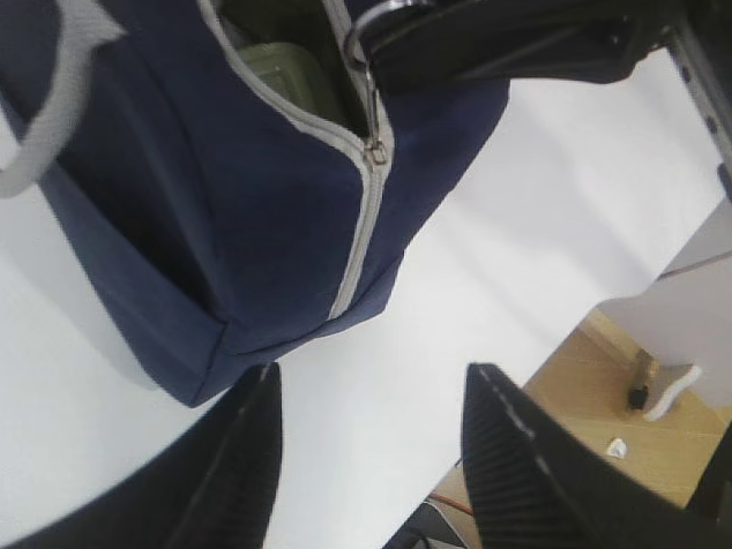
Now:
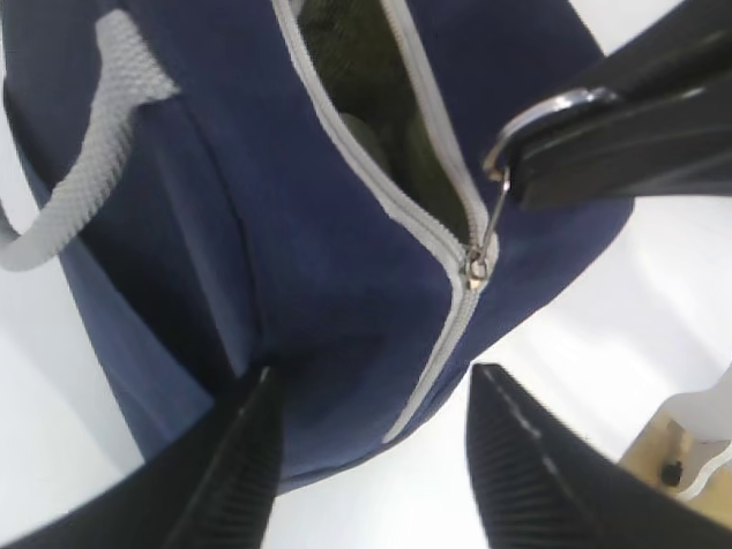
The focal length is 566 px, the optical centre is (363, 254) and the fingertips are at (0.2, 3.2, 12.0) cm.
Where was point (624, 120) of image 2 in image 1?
[437, 20]
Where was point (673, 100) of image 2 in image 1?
[469, 3]
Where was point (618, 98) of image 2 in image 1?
[429, 3]
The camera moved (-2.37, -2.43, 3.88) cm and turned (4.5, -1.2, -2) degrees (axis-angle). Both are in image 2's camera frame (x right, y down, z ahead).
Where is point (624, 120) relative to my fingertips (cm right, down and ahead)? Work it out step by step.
Match in image 1: (437, 20)
Lens distortion: small
With the camera's turn undone = (437, 20) rotated by (-4.5, 1.2, 2) degrees = (454, 73)
Disparity in x = 454 − 624 = -170 px
Pixels from centre = 454 − 363 = 91 px
Depth = (focal length × move right − pixels from centre × move ahead) ÷ disparity = (566 × (-2.37) − 91 × 3.88) ÷ (-170) = (-1341.42 − 353.08) ÷ (-170) = -1694.5 ÷ (-170) = 10.0 cm
Right of the camera = (x − centre x) × depth ÷ focal length = (624 − 363) × 10.0 ÷ 566 = 4.6 cm
Down from the camera = (y − centre y) × depth ÷ focal length = (120 − 254) × 10.0 ÷ 566 = -2.4 cm
Offset = (right, down, depth) − fingertips = (4.6, -2.4, 10.0) − (0.2, 3.2, 12.0) = (4.4, -5.6, -2.0) cm
Would closing now pinch that exact spot? no
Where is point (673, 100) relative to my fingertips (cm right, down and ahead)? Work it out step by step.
Match in image 1: (469, 3)
Lens distortion: small
With the camera's turn undone = (469, 3) rotated by (-4.5, 1.2, 2) degrees = (486, 57)
Disparity in x = 486 − 673 = -187 px
Pixels from centre = 486 − 363 = 123 px
Depth = (focal length × move right − pixels from centre × move ahead) ÷ disparity = (566 × (-2.37) − 123 × 3.88) ÷ (-187) = (-1341.42 − 477.24) ÷ (-187) = -1818.66 ÷ (-187) = 9.7 cm
Right of the camera = (x − centre x) × depth ÷ focal length = (673 − 363) × 9.7 ÷ 566 = 5.3 cm
Down from the camera = (y − centre y) × depth ÷ focal length = (100 − 254) × 9.7 ÷ 566 = -2.6 cm
Offset = (right, down, depth) − fingertips = (5.3, -2.6, 9.7) − (0.2, 3.2, 12.0) = (5.1, -5.8, -2.3) cm
Would closing now pinch that exact spot? no
